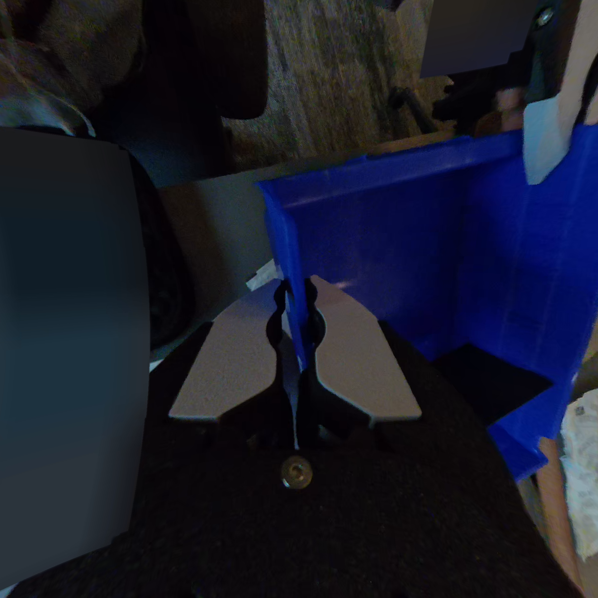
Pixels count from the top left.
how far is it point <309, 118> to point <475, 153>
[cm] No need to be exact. About 98 centimeters.
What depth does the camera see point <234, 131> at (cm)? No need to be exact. About 88 centimeters.
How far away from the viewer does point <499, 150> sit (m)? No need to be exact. About 0.16 meters.
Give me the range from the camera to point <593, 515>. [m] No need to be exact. About 0.34 meters.
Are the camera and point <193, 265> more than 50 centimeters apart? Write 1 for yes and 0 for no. 0
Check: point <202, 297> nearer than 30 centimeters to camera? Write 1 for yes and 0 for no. 1
